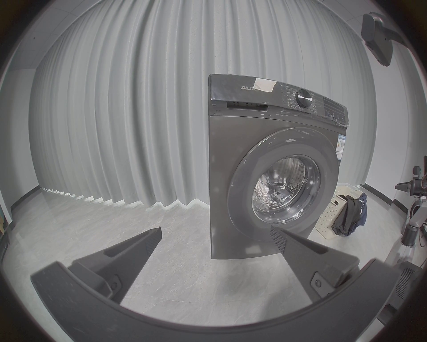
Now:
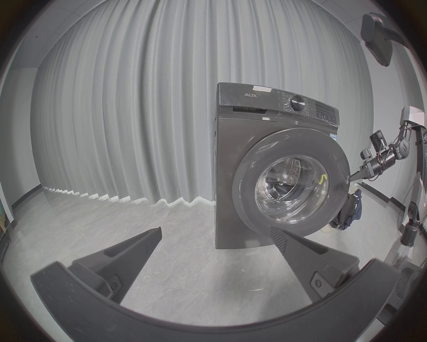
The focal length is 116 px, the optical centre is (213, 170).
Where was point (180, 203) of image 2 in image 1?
[176, 207]
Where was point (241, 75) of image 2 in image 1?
[239, 72]
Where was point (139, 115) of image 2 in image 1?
[132, 115]
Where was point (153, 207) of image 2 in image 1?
[148, 211]
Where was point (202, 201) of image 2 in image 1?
[199, 204]
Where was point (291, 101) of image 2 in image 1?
[297, 96]
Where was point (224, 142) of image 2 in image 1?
[217, 144]
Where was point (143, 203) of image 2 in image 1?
[138, 207]
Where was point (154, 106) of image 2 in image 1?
[147, 105]
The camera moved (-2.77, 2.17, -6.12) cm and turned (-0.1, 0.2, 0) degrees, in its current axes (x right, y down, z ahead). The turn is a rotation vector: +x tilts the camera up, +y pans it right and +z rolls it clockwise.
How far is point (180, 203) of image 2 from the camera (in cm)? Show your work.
Match in image 1: (176, 207)
Lens distortion: small
With the camera's turn undone = (176, 207) rotated by (0.1, -0.2, 0) degrees = (176, 207)
Disparity in x = 176 − 180 = -4 px, too small to triangulate
Estimated depth ≈ 108.0 cm
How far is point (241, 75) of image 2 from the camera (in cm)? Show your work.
Match in image 1: (239, 72)
Lens distortion: too large to triangulate
Estimated depth ≈ 73.1 cm
